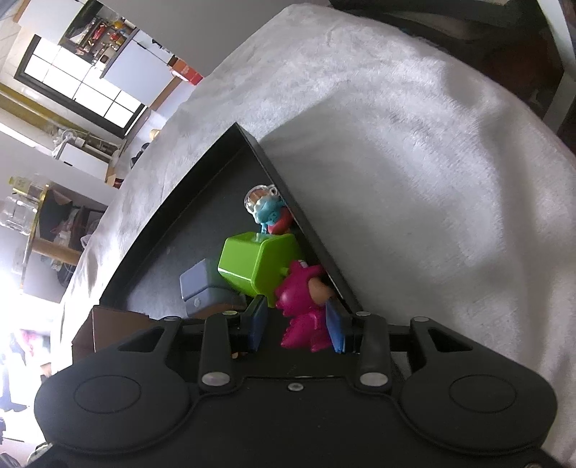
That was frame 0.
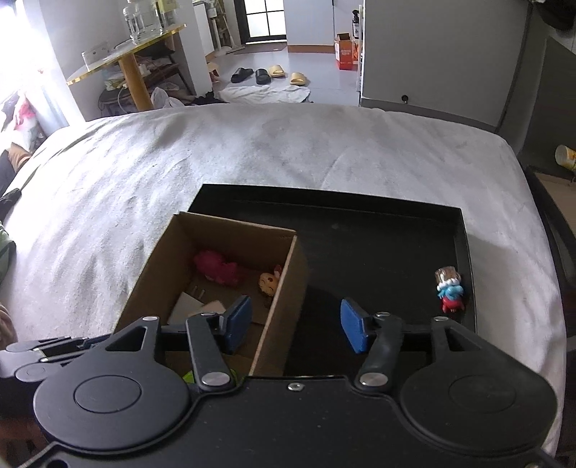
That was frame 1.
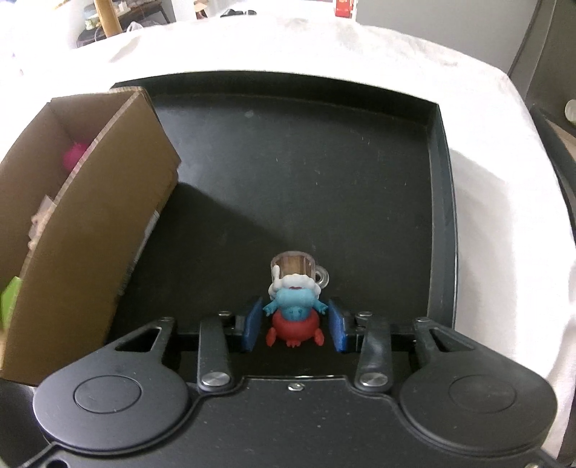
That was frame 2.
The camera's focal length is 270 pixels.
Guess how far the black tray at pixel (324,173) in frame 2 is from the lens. about 23 cm
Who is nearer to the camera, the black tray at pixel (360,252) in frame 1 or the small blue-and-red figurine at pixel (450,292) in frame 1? the small blue-and-red figurine
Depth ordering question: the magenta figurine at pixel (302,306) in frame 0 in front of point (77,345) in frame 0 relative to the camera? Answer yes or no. yes
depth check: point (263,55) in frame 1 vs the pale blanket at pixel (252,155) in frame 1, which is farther point (263,55) in frame 1
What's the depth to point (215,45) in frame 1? about 248 cm
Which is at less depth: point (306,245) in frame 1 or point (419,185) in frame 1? point (306,245) in frame 1
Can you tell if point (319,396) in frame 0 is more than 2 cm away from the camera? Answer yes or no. yes
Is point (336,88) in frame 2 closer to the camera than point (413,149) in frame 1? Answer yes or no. yes
